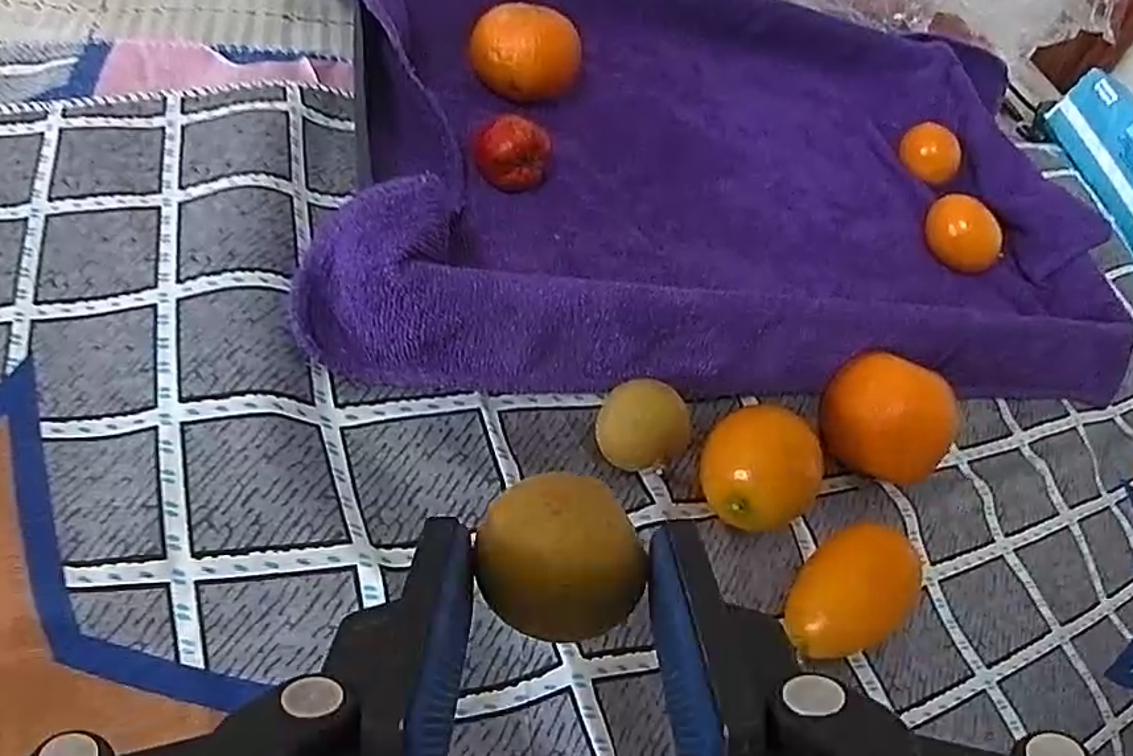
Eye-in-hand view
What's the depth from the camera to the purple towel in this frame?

27 centimeters

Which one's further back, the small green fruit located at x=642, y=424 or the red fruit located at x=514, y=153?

the red fruit

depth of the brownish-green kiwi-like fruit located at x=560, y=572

11 centimeters

